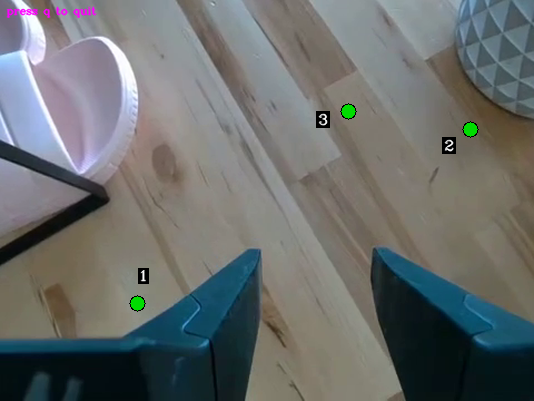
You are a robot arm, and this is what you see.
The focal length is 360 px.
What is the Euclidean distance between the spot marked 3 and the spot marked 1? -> 7.6 in.
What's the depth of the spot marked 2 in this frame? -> 9.4 in.
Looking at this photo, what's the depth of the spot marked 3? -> 10.0 in.
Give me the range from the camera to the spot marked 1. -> 9.5 in.
